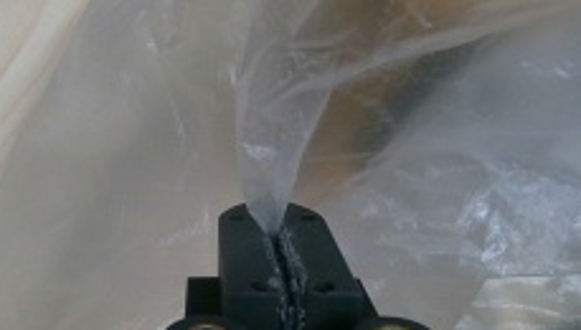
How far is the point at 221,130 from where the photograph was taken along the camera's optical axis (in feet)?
0.74

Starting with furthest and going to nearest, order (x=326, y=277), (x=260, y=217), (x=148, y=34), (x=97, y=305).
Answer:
(x=148, y=34) → (x=97, y=305) → (x=260, y=217) → (x=326, y=277)

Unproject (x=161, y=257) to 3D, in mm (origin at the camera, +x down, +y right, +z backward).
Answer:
(35, -49, -202)

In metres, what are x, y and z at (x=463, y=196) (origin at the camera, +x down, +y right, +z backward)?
(0.012, 0.062, -0.210)

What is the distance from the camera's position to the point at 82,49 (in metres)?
0.23

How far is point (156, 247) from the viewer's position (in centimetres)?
20.3

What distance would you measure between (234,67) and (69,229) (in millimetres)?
95

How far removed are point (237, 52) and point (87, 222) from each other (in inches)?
3.75

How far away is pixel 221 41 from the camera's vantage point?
0.781 feet

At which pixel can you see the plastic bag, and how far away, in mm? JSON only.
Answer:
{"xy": [277, 181], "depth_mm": 127}

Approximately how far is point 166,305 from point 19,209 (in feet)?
0.22

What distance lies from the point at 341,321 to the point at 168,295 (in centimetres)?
12.8

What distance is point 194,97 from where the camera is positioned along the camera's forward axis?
8.94 inches

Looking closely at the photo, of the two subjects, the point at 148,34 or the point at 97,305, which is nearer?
the point at 97,305

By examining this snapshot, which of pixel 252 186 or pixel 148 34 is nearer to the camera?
pixel 252 186

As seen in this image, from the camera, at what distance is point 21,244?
19.1cm

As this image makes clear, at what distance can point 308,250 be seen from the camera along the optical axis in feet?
0.32

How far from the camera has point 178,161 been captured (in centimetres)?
21.8
